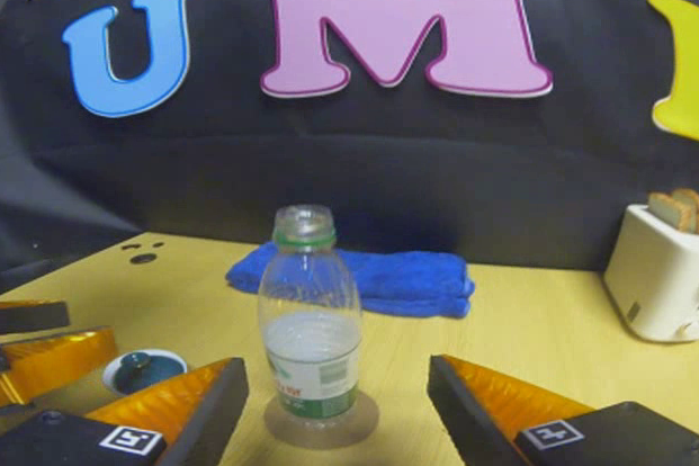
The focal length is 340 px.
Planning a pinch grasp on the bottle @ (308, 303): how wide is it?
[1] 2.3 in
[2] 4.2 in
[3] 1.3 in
1

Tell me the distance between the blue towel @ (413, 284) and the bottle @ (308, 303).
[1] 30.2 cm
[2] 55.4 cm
1

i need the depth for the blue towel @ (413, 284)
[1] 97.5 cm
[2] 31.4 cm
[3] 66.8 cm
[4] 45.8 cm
4

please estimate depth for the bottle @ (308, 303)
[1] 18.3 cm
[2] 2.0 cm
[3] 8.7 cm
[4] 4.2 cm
1

